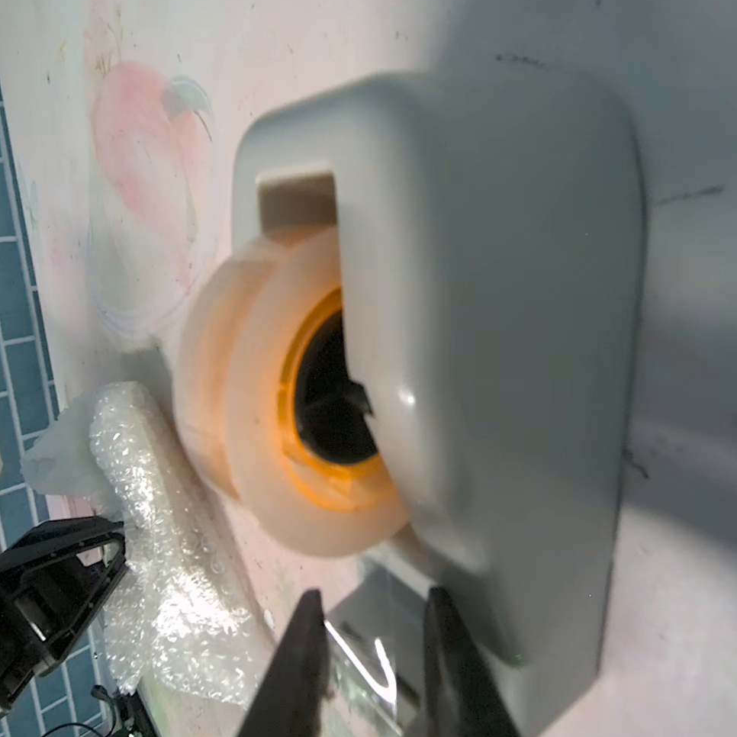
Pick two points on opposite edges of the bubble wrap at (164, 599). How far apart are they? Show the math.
True size ≈ 14.3 cm
Edge pixels: (89, 432), (209, 698)
Size in pixels = √((209 - 89)² + (698 - 432)²) = 292 px
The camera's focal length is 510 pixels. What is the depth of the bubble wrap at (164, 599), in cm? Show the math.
Depth = focal length · true size / size in pixels = 510 · 14.3 / 292 = 25.0 cm
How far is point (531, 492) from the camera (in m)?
0.08
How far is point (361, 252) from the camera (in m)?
0.07
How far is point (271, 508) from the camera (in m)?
0.08
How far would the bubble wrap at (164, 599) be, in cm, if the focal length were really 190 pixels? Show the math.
Depth = focal length · true size / size in pixels = 190 · 14.3 / 292 = 9.3 cm
